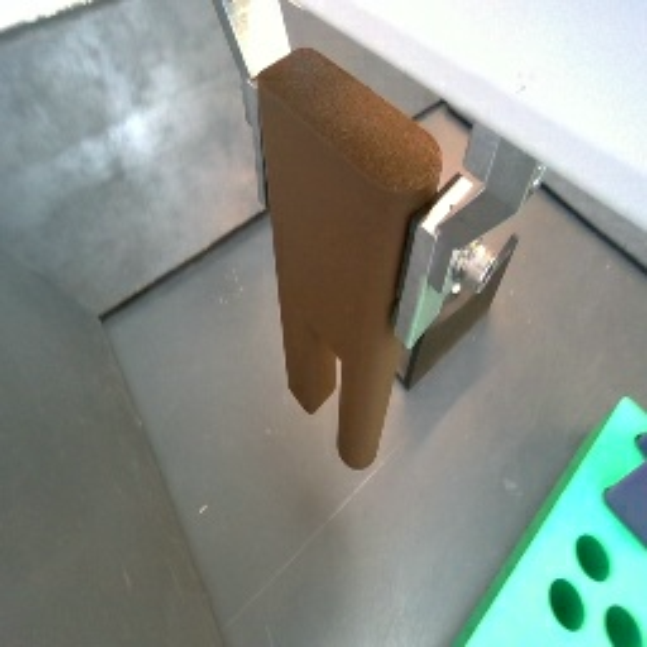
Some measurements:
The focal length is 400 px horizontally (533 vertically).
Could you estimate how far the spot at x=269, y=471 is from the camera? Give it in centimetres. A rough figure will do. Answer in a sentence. From where the picture was taken, the spot at x=269, y=471 is about 33 cm away.
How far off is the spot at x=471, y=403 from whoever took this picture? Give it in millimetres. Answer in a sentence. Seen from the camera, the spot at x=471, y=403 lies at a depth of 359 mm.
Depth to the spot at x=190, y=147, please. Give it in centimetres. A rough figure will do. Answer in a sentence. The range from the camera to the spot at x=190, y=147 is 42 cm.
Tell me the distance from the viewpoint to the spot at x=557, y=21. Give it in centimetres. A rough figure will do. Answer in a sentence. The z-distance from the camera to the spot at x=557, y=21 is 6 cm.
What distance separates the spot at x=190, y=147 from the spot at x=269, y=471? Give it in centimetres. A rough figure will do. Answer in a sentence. The direct distance between the spot at x=190, y=147 and the spot at x=269, y=471 works out to 27 cm.
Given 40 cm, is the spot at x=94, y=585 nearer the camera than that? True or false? true
